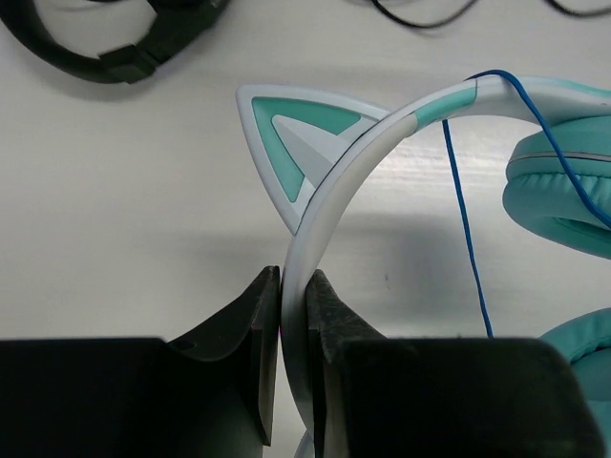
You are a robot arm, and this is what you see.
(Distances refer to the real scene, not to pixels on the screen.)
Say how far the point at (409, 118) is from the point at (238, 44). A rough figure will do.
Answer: The distance is about 212 mm.
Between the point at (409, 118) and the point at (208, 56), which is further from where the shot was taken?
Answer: The point at (208, 56) sits farther back.
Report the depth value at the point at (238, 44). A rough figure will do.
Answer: Close to 284 mm.
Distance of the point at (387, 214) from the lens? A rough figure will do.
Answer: Around 277 mm.
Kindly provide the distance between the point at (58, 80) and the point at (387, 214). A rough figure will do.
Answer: Close to 269 mm.
